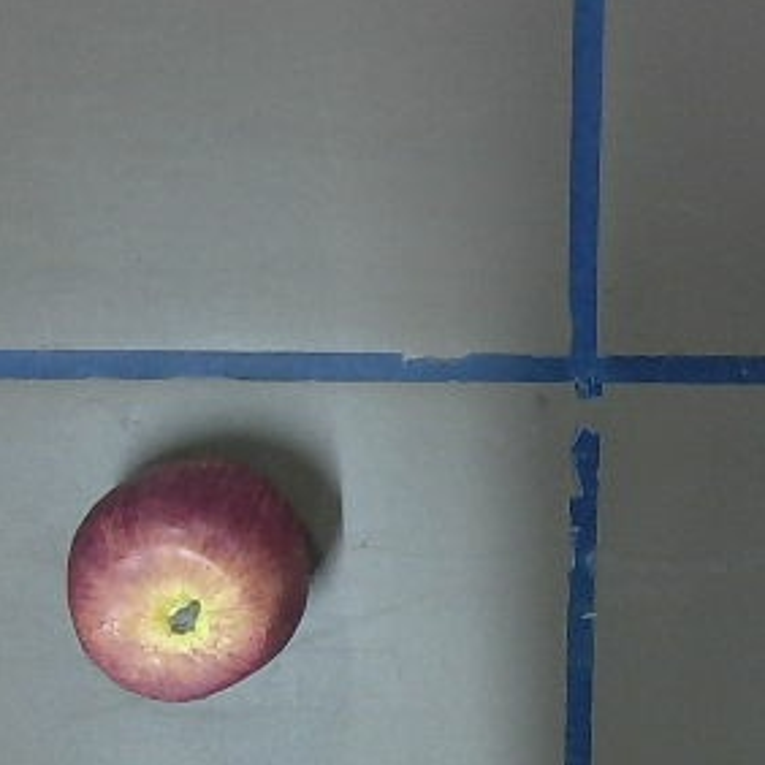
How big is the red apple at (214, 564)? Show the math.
True size ≈ 7.7 cm
Edges: (76, 634), (299, 522)
Size in the image = √((299 - 76)² + (634 - 522)²) = 250 px
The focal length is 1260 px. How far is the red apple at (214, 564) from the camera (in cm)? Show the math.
Depth = focal length × true size / size in the image = 1260 × 7.7 / 250 = 38.8 cm
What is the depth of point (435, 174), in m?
0.416
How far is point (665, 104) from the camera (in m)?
0.413
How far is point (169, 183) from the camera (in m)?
0.414
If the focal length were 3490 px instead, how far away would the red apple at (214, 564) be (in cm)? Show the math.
Depth = focal length × true size / size in the image = 3490 × 7.7 / 250 = 107.5 cm
